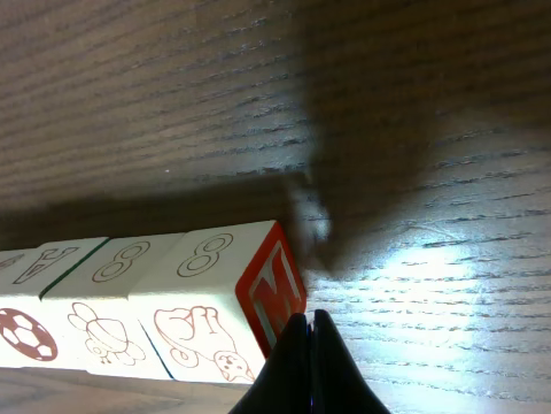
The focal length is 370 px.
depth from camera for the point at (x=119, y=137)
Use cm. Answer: 10.6 cm
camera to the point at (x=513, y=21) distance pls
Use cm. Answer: 6.5 cm
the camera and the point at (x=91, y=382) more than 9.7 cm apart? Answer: yes
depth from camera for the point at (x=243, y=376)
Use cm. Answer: 8.9 cm
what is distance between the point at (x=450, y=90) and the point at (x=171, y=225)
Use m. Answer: 0.085 m
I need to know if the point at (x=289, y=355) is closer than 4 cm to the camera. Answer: no
